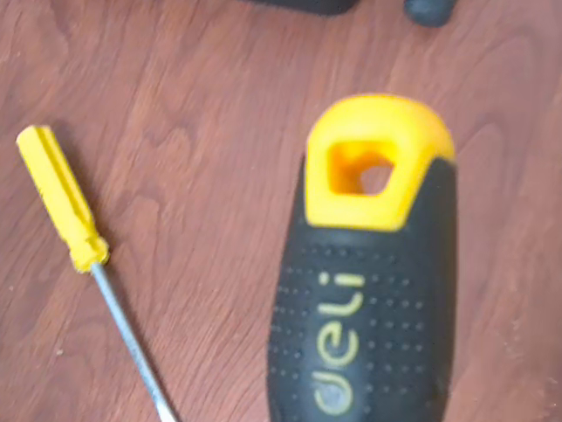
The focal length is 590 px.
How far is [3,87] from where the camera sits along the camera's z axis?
12.88 inches

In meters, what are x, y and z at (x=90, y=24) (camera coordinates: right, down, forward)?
(-0.093, -0.083, 0.322)

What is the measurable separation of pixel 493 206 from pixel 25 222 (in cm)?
21.7

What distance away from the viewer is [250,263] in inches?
10.05

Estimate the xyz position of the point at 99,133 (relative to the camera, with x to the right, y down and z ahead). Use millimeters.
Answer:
(-85, -31, 300)

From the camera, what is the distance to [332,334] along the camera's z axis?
0.268ft

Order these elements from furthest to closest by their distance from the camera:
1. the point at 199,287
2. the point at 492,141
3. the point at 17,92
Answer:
1. the point at 17,92
2. the point at 199,287
3. the point at 492,141

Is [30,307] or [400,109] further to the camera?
[30,307]

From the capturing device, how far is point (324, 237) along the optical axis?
0.088 metres

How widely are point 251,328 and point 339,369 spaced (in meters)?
0.170

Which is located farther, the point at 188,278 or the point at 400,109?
the point at 188,278

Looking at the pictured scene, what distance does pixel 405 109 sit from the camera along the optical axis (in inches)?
3.83

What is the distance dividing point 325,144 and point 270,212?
0.164 metres

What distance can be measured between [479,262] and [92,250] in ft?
0.544

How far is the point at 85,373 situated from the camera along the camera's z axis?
10.38 inches

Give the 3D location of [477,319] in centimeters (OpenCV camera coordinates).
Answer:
(7.6, 3.9, 21.8)

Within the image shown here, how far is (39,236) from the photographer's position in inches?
11.52

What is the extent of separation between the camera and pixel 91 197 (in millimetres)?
291

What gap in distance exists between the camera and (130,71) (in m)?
0.305

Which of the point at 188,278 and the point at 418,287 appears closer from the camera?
the point at 418,287

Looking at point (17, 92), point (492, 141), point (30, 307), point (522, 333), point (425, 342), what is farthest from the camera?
point (17, 92)

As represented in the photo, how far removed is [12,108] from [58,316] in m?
0.106

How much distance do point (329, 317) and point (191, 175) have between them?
0.662 ft
